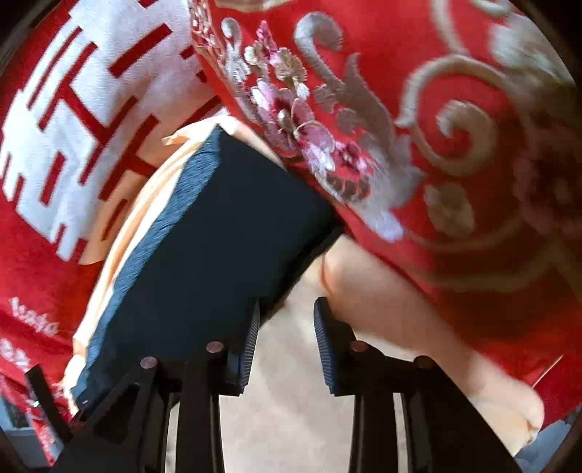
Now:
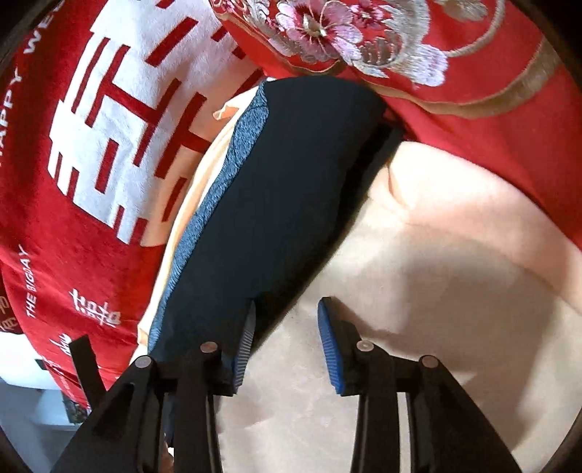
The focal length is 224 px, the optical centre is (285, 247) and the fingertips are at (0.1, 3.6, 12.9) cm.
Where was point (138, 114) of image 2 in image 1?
[89, 129]
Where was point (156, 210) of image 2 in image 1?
[96, 229]
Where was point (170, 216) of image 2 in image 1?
[109, 235]
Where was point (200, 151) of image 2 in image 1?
[146, 175]
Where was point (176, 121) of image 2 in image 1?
[126, 143]
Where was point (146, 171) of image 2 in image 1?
[91, 192]
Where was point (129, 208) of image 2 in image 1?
[72, 227]
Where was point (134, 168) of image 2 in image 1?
[79, 187]
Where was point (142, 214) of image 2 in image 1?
[83, 234]
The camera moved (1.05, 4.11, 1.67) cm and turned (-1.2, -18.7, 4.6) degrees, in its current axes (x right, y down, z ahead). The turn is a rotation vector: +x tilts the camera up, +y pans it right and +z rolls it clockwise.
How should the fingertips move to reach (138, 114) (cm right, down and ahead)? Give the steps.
Same point in image 1: (89, 129)
Lens distortion: too large to triangulate
Depth ≈ 18.5 cm
Right of the camera ≈ -17.2 cm
Down from the camera ≈ -15.6 cm
From the fingertips = (right, down, depth) - fingertips = (-17.2, -15.6, 18.5) - (0.1, 3.6, 12.9) = (-17.3, -19.2, 5.6) cm
Between the fingers? no
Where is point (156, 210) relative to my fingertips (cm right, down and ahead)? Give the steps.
Same point in image 1: (96, 229)
Lens distortion: too large to triangulate
Depth ≈ 27.5 cm
Right of the camera ≈ -18.2 cm
Down from the camera ≈ -5.2 cm
From the fingertips = (right, down, depth) - fingertips = (-18.2, -5.2, 27.5) - (0.1, 3.6, 12.9) = (-18.3, -8.8, 14.6) cm
Between the fingers? no
